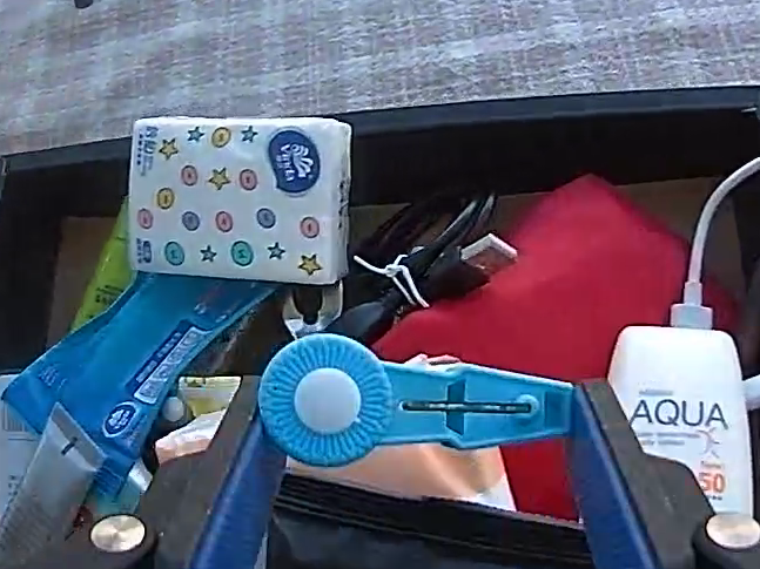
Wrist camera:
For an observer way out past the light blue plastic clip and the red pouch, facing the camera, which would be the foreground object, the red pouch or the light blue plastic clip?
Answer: the red pouch
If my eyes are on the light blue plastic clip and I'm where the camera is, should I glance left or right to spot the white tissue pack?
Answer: left
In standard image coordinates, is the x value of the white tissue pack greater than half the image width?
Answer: no
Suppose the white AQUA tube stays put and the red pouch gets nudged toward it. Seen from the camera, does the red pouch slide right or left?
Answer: right
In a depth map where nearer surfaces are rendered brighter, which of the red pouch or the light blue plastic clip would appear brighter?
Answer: the light blue plastic clip
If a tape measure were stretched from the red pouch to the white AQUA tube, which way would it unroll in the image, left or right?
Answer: right
